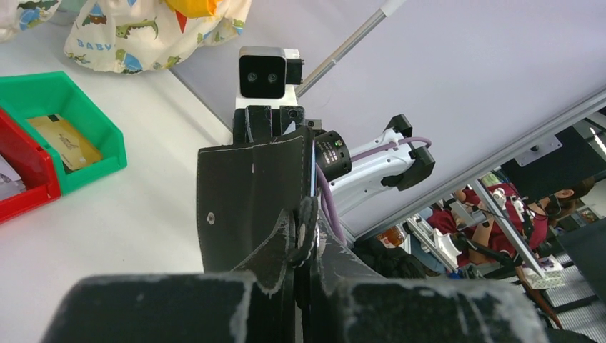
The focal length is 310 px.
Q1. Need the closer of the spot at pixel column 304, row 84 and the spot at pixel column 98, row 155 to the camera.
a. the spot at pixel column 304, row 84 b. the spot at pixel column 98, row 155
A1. b. the spot at pixel column 98, row 155

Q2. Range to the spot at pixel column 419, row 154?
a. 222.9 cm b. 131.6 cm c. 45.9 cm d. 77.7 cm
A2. c. 45.9 cm

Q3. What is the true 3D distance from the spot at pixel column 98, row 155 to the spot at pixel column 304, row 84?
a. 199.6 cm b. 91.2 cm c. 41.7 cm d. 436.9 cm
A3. c. 41.7 cm

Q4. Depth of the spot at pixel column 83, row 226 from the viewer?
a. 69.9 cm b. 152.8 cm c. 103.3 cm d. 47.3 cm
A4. d. 47.3 cm

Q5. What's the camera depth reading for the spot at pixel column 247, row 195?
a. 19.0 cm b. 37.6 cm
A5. a. 19.0 cm

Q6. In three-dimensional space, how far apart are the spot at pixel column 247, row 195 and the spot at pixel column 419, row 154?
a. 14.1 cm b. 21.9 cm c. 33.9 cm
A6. c. 33.9 cm

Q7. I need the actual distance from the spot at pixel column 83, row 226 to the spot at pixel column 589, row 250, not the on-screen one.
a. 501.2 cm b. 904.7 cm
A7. a. 501.2 cm

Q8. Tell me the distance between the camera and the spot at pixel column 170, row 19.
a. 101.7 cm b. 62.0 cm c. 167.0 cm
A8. b. 62.0 cm

